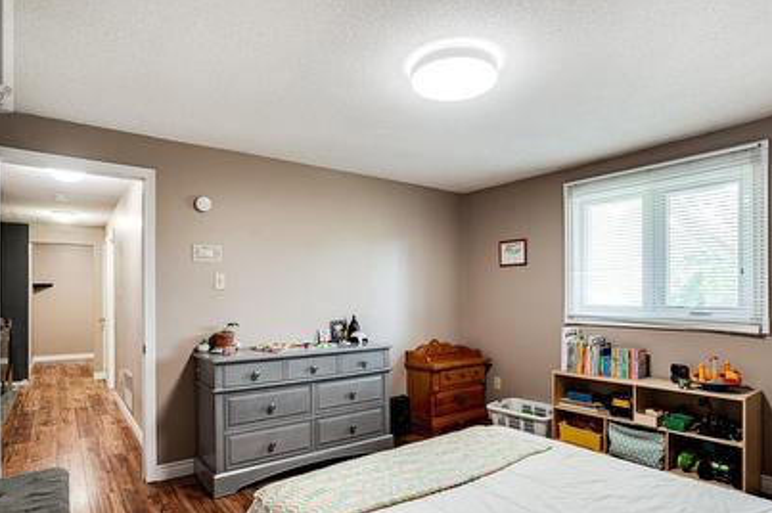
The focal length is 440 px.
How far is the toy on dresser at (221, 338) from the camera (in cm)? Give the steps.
Endpoints: (228, 322), (228, 354)
Actual span ≈ 23.3 cm
Apparent span = 354 − 322 = 32 px
Distance = focal length × actual span / apparent span = 440 × 23.3 / 32 = 320.4 cm
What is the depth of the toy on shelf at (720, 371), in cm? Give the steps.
Endpoints: (691, 375), (742, 375)
Actual span ≈ 34.3 cm
Apparent span = 742 − 691 = 51 px
Distance = focal length × actual span / apparent span = 440 × 34.3 / 51 = 295.9 cm
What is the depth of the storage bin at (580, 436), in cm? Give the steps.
Endpoints: (557, 429), (602, 442)
Actual span ≈ 37.4 cm
Apparent span = √((602 − 557)² + (442 − 429)²) = 47 px
Distance = focal length × actual span / apparent span = 440 × 37.4 / 47 = 350.1 cm
